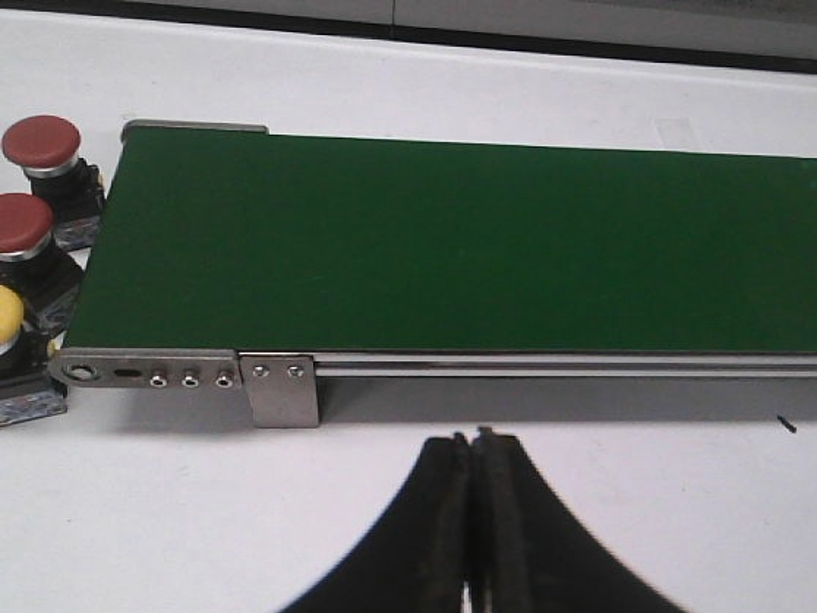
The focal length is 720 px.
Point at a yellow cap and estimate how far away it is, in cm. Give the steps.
Location: (10, 306)
Endpoints: (11, 291), (11, 340)
Size in the image = 340 - 291 = 49 px
Actual size ~ 2.3 cm
Distance = focal length * actual size / size in the image = 720 * 2.3 / 49 = 33.8 cm
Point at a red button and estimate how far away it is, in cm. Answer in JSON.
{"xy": [44, 139], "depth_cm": 38.3}
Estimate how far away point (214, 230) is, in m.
0.37
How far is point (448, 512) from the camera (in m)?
0.09
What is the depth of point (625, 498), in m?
0.38
